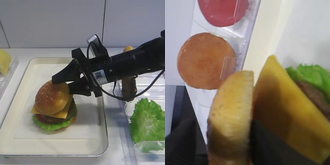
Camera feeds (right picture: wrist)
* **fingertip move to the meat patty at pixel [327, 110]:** Right 6.2 cm, up 1.3 cm, back 0.1 cm.
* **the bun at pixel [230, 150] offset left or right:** Right 0.3 cm.
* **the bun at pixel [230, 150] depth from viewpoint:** 10.9 cm.
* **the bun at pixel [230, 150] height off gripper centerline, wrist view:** Down 0.4 cm.
